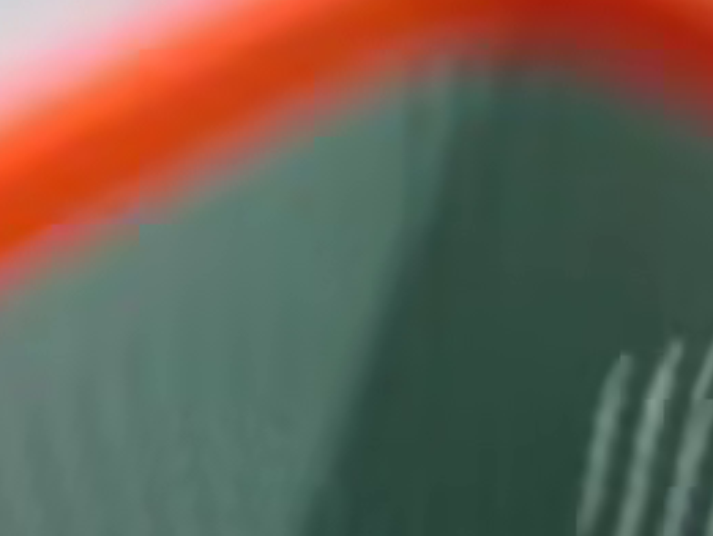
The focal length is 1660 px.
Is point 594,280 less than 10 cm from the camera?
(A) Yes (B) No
(B)
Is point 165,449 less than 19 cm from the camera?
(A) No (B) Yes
(A)
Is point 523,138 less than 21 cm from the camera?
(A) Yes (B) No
(B)
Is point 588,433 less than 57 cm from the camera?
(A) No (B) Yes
(B)
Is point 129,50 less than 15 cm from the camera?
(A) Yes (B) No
(B)
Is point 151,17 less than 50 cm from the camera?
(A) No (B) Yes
(B)
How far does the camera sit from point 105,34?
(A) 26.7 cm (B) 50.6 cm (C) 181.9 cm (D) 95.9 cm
(A)
